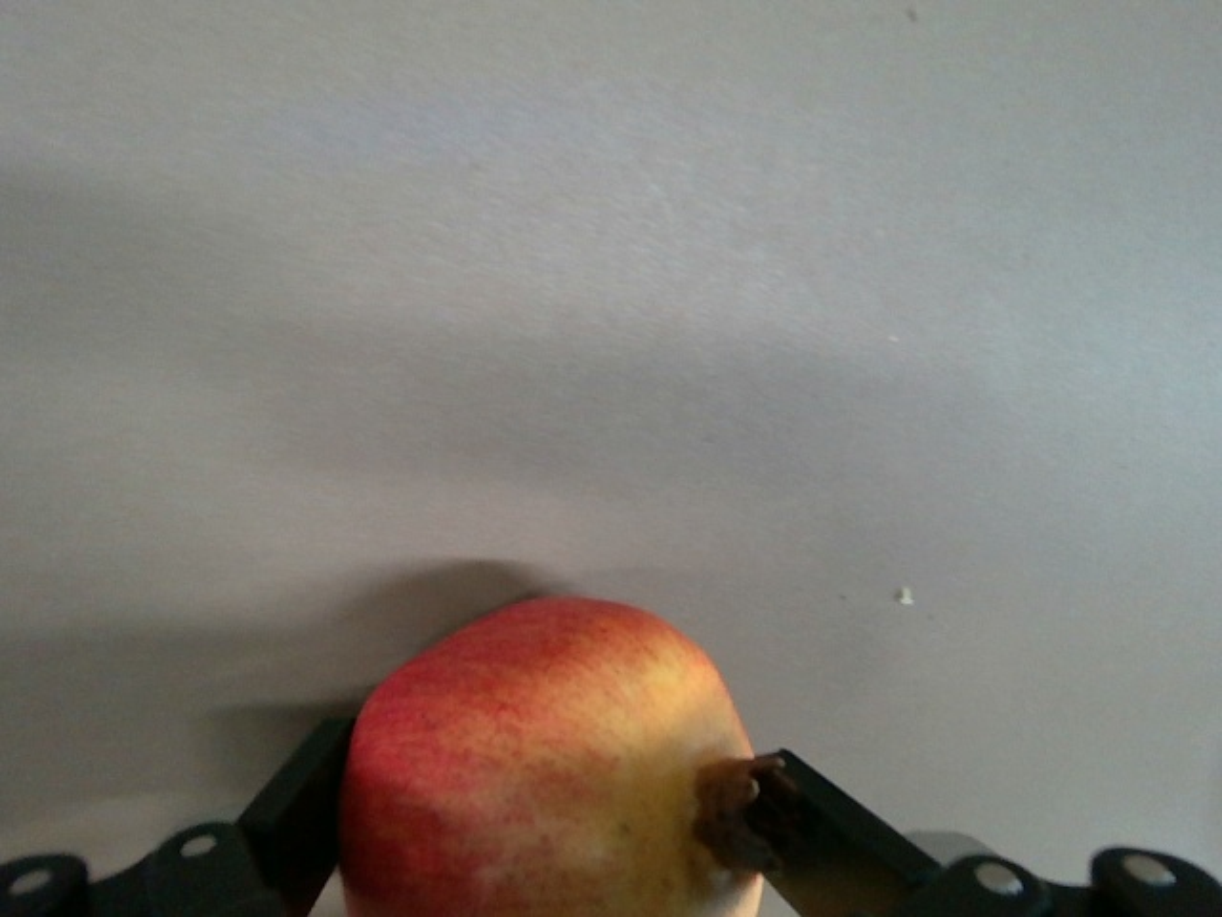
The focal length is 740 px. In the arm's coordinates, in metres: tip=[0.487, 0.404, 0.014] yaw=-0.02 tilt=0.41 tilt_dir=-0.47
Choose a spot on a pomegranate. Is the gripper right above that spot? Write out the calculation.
Pomegranate: at (548, 763)
Spot straight below the gripper: (566, 730)
Gap right in the image ≈ -0.014 m
Gap up in the image ≈ 0.025 m (measured in the arm's xy plane; from this camera angle, the point appears below the landing spot)
Image right, in the arm's axes = (cos(yaw), sin(yaw)) = (cos(-0.02), sin(-0.02)) = (1.000, -0.020)
Image up, in the arm's axes = (-sin(yaw), cos(yaw)) = (0.020, 1.000)
Move = gap right * image right + gap up * image up = -0.014 * (1.000, -0.020) + 0.025 * (0.020, 1.000) = (-0.013, 0.025) m
Goal = tip + move = (0.487, 0.404) + (-0.013, 0.025) = (0.474, 0.429) m
Length of the move = sqrt((-0.013)^2 + 0.025^2) = 0.028 m
Lined up (within 0.02 m)? 0.028 >= 0.02, so no
